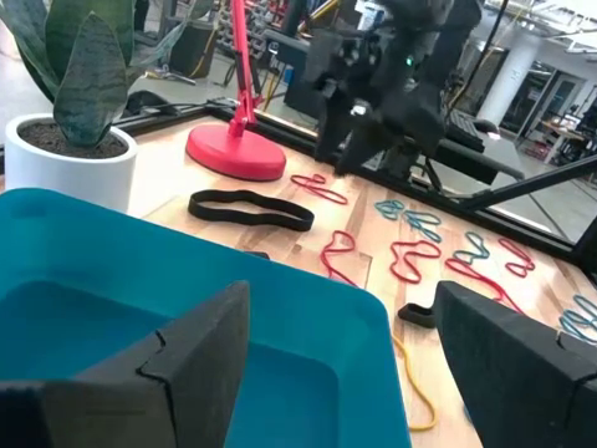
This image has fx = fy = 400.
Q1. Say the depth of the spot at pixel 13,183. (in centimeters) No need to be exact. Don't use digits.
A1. Twenty-eight centimetres

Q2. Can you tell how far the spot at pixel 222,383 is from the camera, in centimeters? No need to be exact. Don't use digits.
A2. Eight centimetres

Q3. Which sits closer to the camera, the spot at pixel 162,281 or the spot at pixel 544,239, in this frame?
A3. The spot at pixel 162,281

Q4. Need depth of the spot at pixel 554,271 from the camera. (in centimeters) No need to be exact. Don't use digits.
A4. Sixty-seven centimetres

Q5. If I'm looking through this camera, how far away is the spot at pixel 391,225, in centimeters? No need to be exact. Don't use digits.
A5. Sixty-two centimetres

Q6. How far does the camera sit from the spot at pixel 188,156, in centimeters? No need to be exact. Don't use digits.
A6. Fifty-eight centimetres

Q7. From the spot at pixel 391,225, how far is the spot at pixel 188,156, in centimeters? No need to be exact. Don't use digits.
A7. Thirty-two centimetres

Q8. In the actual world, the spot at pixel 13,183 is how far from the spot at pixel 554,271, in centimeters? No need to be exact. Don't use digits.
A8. Seventy-five centimetres

